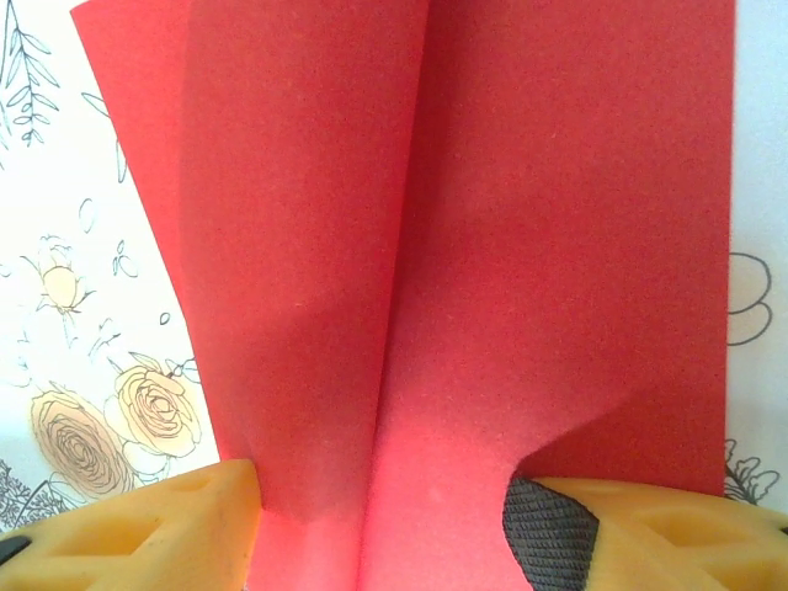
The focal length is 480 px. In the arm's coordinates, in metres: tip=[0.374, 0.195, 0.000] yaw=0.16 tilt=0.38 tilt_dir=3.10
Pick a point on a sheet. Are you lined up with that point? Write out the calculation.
Sheet: pixel (493, 246)
Where the gripper would land: (403, 478)
Offset right in the image ≈ 0.016 m
Offset up in the image ≈ 0.050 m
Image right, in the arm's axes = (cos(yaw), sin(yaw)) = (cos(0.16), sin(0.16)) = (0.987, 0.159)
Image up, in the arm's axes = (-sin(yaw), cos(yaw)) = (-0.159, 0.987)
Move = offset right · image right + offset up · image up = 0.016 · (0.987, 0.159) + 0.050 · (-0.159, 0.987) = (0.008, 0.052) m
Goal = tip + move = (0.374, 0.195) + (0.008, 0.052) = (0.382, 0.247) m
Distance to move = √(0.008² + 0.052²) = 0.053 m
Lined up (within 0.02 m)? 0.053 ≥ 0.02, so no
